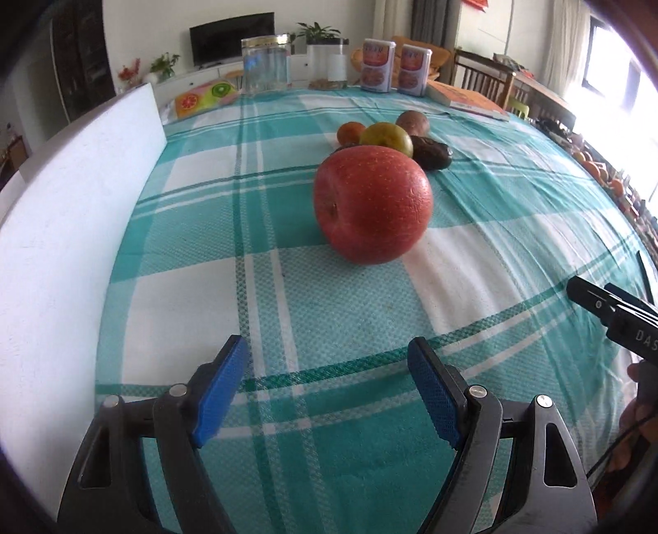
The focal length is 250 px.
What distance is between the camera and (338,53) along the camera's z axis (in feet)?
1.150

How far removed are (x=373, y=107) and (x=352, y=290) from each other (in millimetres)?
346

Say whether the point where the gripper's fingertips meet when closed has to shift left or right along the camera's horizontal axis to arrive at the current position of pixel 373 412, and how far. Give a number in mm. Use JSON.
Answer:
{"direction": "right", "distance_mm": 22}

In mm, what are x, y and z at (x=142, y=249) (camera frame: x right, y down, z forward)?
(-140, -18, 158)

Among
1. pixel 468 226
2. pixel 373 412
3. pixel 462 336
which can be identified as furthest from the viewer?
pixel 468 226

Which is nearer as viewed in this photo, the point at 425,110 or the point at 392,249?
the point at 392,249

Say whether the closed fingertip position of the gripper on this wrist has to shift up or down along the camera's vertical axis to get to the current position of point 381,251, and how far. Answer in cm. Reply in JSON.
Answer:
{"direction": "up", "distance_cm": 4.5}

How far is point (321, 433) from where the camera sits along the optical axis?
0.097m

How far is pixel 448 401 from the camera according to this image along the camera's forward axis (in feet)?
0.224

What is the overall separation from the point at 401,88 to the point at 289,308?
54.3 cm

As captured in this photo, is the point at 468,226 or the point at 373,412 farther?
the point at 468,226

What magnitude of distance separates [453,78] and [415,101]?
84.35 inches

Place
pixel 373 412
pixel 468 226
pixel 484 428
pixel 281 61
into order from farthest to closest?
pixel 281 61 → pixel 468 226 → pixel 373 412 → pixel 484 428

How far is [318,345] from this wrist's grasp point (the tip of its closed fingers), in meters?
0.008

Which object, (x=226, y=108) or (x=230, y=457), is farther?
(x=226, y=108)

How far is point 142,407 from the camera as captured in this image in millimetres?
60

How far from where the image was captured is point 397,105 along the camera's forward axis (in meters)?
0.363

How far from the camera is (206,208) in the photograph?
18.3 centimetres

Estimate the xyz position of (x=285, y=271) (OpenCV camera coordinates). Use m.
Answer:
(-0.024, -0.001, 0.148)

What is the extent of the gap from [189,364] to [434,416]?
0.116 meters

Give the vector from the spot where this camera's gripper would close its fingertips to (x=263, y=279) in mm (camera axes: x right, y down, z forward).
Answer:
(-36, -30, 14)

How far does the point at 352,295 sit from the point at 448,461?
0.104 m

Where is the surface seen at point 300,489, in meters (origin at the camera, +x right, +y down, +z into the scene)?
(-0.011, 0.095, 0.080)

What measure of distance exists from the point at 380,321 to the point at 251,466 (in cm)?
9.9

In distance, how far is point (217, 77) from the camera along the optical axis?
1.795 meters

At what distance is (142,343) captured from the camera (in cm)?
11.5

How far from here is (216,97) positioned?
33.5cm
